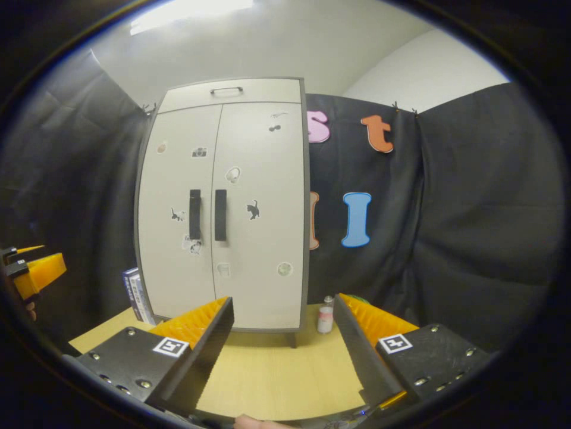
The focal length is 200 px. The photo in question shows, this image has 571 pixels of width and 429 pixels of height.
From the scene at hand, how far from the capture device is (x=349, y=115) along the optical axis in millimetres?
903

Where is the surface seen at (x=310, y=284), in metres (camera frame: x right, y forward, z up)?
(0.136, 0.952, -0.422)

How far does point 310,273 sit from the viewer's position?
0.945 metres

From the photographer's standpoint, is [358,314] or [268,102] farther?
[268,102]

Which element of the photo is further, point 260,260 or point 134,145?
point 134,145

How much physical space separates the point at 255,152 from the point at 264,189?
0.125m

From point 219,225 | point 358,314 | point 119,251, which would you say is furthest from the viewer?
point 119,251

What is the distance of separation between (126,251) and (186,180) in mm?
715

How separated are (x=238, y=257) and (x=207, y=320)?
1.354ft

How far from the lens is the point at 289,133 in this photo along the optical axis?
1.700ft

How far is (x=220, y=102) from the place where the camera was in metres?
0.508

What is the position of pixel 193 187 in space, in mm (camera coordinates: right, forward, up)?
(-259, 492, 88)

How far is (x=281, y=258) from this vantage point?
1.675 ft

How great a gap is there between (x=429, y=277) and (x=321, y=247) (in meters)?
0.668

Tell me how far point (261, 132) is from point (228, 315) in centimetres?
53.1

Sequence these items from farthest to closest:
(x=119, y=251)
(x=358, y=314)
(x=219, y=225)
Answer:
1. (x=119, y=251)
2. (x=219, y=225)
3. (x=358, y=314)

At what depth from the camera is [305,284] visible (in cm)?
51.4

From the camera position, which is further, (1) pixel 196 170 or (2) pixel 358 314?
(1) pixel 196 170

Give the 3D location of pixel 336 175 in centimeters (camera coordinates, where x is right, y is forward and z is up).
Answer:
(25.2, 90.8, 22.0)

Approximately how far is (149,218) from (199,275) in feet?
0.821

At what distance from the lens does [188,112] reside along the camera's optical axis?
1.624 ft

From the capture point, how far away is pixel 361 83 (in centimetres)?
155.2

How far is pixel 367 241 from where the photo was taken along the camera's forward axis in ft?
3.058
